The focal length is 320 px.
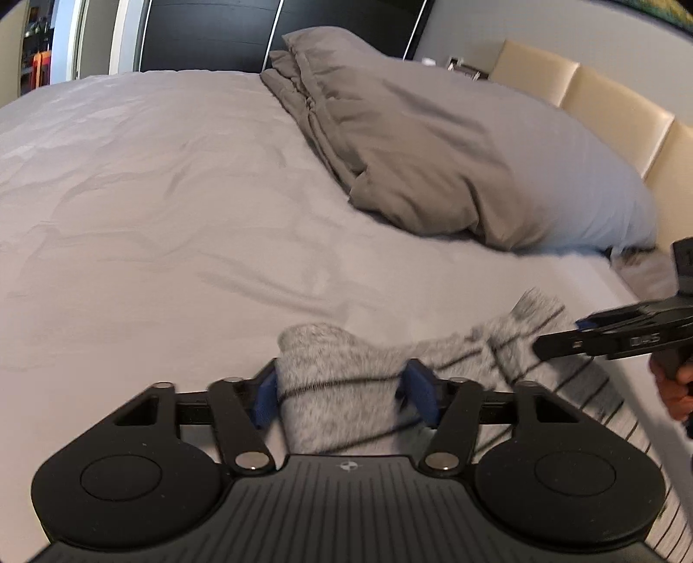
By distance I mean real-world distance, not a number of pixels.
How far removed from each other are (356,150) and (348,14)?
6.515 feet

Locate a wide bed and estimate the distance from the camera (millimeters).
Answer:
(173,225), 218 millimeters

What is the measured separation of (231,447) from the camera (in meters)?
0.064

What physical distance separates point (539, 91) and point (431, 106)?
1.114 metres

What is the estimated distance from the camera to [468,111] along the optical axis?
15.09 inches

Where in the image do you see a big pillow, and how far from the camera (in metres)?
[455, 165], 0.333 metres

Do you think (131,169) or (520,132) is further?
(520,132)

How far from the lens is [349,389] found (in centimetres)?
13.2

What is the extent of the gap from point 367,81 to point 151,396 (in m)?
0.494

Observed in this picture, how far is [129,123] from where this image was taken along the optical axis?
35.1 cm

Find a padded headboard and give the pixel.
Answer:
(607, 100)

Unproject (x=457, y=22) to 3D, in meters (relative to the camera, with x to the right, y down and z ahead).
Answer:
(0.683, -1.670, 1.419)

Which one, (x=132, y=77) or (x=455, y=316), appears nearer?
(x=455, y=316)

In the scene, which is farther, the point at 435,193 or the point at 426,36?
the point at 426,36

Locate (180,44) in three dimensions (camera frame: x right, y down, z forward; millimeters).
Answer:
(-981, -1436, 1294)

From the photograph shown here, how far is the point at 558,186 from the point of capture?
368 mm

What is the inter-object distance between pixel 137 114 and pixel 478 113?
52.8cm

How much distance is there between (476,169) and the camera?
0.344 metres

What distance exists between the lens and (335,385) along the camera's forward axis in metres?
0.130

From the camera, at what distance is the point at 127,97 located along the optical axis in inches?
17.88
